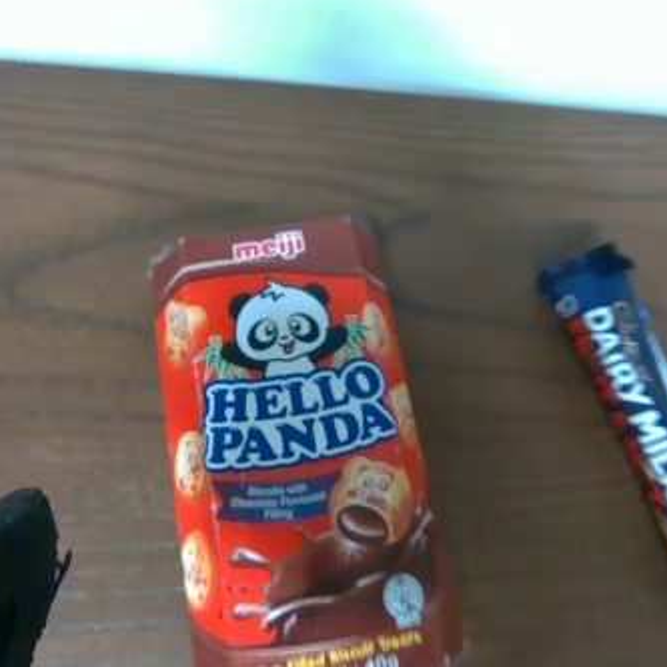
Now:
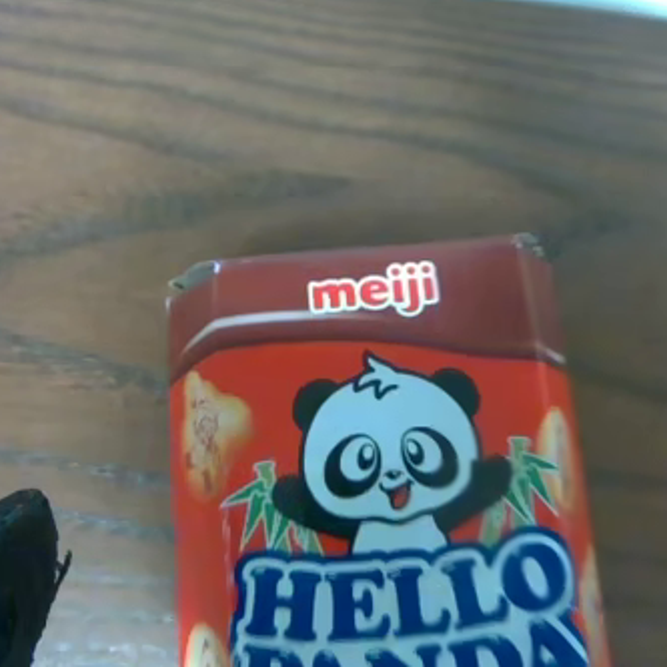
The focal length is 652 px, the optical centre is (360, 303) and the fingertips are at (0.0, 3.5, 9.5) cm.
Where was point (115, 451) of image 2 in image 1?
[118, 370]
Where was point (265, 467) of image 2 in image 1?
[215, 339]
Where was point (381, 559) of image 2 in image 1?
[280, 379]
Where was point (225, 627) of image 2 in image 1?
[198, 422]
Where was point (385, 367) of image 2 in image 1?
[277, 284]
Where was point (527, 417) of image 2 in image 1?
[356, 305]
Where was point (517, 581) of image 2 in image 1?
[353, 384]
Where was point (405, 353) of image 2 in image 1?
[288, 277]
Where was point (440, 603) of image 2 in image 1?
[313, 398]
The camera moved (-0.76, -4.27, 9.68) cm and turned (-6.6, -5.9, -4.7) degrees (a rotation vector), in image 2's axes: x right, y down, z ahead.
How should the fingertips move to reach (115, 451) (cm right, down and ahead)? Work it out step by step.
Same point in image 1: (118, 370)
Lens distortion: small
With the camera's turn undone = (118, 370) rotated by (6.6, 5.9, 4.7) degrees = (191, 277)
Shift in y = 277 - 451 = -174 px
Pixels from centre = 277 - 303 = -26 px
Depth = (focal length * move down - pixels from centre * move ahead) / shift = (652 * (-4.27) - (-26) * 9.68) / (-174) = (-2784.04 - (-251.68)) / (-174) = -2532.36 / (-174) = 14.6 cm
Right of the camera = (x - centre x) * depth / focal length = (115 - 360) * 14.6 / 652 = -5.5 cm
Down from the camera = (y - centre y) * depth / focal length = (451 - 303) * 14.6 / 652 = 3.3 cm
Offset = (right, down, depth) - fingertips = (-5.5, 3.3, 14.6) - (0.0, 3.5, 9.5) = (-5.5, -0.2, 5.1) cm
Would the fingertips close on that exact spot? no
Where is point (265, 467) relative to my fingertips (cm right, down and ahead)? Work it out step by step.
Same point in image 1: (215, 339)
Lens distortion: small
With the camera's turn undone = (215, 339) rotated by (6.6, 5.9, 4.7) degrees = (285, 255)
Shift in y = 255 - 467 = -212 px
Pixels from centre = 255 - 303 = -48 px
Depth = (focal length * move down - pixels from centre * move ahead) / shift = (652 * (-4.27) - (-48) * 9.68) / (-212) = (-2784.04 - (-464.64)) / (-212) = -2319.4 / (-212) = 10.9 cm
Right of the camera = (x - centre x) * depth / focal length = (265 - 360) * 10.9 / 652 = -1.6 cm
Down from the camera = (y - centre y) * depth / focal length = (467 - 303) * 10.9 / 652 = 2.7 cm
Offset = (right, down, depth) - fingertips = (-1.6, 2.7, 10.9) - (0.0, 3.5, 9.5) = (-1.6, -0.8, 1.4) cm
Would the fingertips close on that exact spot? no
